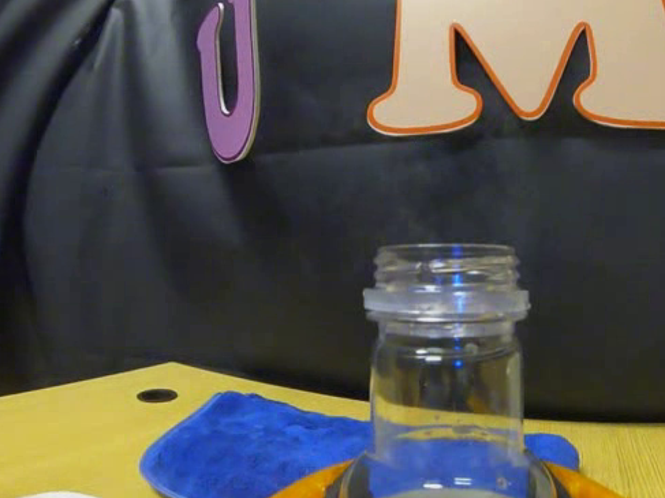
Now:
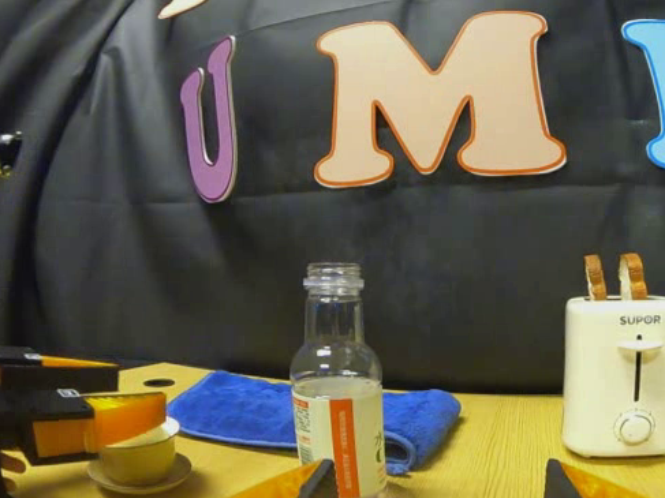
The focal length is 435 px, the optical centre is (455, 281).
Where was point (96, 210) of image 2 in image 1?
[93, 178]
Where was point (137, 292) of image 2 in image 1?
[137, 277]
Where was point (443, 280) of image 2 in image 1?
[550, 270]
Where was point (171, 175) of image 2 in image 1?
[184, 134]
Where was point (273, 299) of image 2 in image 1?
[307, 283]
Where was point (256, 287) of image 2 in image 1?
[285, 268]
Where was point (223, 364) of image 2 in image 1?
[241, 366]
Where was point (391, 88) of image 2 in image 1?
[476, 9]
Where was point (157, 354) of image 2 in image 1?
[162, 350]
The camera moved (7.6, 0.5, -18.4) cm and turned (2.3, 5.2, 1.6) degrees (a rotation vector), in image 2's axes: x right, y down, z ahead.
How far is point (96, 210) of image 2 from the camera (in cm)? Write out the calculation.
Match in image 1: (93, 178)
Lens distortion: too large to triangulate
Depth by eye: about 67.7 cm
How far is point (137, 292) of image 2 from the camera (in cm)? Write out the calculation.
Match in image 1: (137, 277)
Lens distortion: too large to triangulate
Depth by eye: about 69.7 cm
